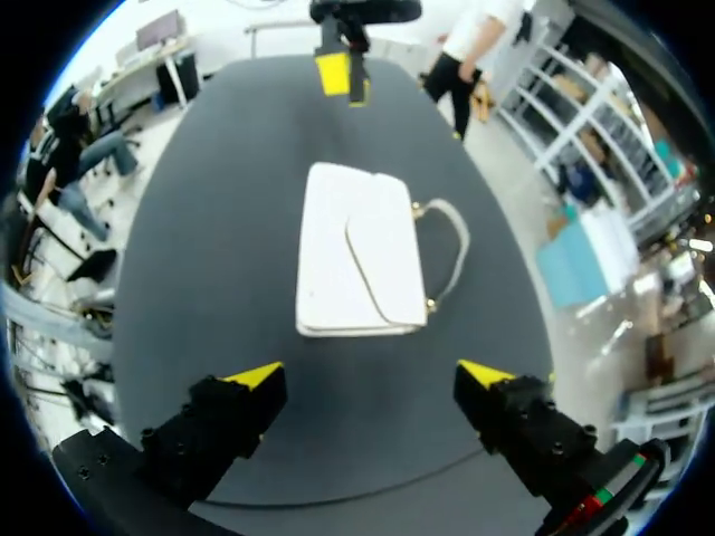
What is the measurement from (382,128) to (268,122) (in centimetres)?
23.7

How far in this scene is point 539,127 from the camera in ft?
7.72

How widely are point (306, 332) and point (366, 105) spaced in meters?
0.52

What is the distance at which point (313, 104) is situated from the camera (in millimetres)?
421

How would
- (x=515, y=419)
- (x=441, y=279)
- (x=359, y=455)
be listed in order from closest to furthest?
(x=515, y=419) < (x=359, y=455) < (x=441, y=279)

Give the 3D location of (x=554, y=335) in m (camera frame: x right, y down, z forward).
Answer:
(1.445, 0.445, 1.404)

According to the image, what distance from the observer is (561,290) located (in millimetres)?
1337

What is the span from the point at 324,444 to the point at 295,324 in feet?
0.47

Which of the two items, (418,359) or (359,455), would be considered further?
(418,359)

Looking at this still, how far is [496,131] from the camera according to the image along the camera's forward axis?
2265 mm

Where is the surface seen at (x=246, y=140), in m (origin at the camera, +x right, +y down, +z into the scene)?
(-0.227, -0.255, 0.342)

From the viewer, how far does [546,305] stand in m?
1.47

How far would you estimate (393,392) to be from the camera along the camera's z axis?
0.25m

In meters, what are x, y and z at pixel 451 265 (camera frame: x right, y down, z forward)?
(0.121, -0.020, 0.335)

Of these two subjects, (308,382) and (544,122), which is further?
(544,122)

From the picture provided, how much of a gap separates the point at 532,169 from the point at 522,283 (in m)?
2.79

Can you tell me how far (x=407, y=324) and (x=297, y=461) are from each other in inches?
7.84

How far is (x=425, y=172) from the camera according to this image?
1.311 feet

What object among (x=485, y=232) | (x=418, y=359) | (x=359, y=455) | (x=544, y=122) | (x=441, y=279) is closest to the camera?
(x=359, y=455)

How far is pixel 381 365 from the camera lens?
0.857ft

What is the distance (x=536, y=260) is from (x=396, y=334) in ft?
5.94

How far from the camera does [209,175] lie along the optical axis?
29.9cm

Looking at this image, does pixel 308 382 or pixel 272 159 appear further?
pixel 272 159
